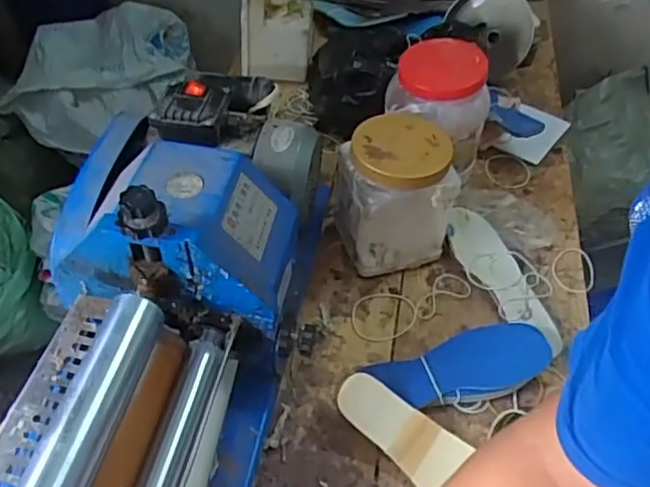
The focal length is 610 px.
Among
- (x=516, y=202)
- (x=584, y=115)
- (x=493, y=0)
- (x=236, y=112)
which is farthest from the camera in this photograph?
(x=584, y=115)

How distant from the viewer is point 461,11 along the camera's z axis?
40.48 inches

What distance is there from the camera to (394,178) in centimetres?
69.4

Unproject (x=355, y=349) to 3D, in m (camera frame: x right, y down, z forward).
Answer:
(0.035, 0.127, 0.737)

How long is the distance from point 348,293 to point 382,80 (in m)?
0.334

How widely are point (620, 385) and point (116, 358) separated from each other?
1.198ft

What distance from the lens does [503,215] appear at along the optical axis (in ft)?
2.904

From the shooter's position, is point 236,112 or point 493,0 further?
point 493,0

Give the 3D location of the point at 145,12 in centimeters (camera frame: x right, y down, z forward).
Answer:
(-44.3, -56.9, 145.2)

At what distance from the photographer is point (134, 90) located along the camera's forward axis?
1423 millimetres

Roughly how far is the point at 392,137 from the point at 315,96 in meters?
0.313

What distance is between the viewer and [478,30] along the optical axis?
1.052m

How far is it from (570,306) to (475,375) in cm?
18.6

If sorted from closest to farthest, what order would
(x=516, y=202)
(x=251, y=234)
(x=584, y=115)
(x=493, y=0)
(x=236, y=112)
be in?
(x=251, y=234) → (x=236, y=112) → (x=516, y=202) → (x=493, y=0) → (x=584, y=115)

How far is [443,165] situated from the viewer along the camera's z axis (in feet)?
2.333

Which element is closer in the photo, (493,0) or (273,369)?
(273,369)

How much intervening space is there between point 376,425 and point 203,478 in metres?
0.191

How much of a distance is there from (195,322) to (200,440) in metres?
0.113

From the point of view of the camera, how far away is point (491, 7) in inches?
41.71

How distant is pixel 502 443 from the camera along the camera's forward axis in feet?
1.240

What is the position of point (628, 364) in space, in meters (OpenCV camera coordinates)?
(0.138, 0.055, 0.288)

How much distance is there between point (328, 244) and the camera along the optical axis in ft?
2.790

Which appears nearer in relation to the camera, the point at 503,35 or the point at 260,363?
the point at 260,363
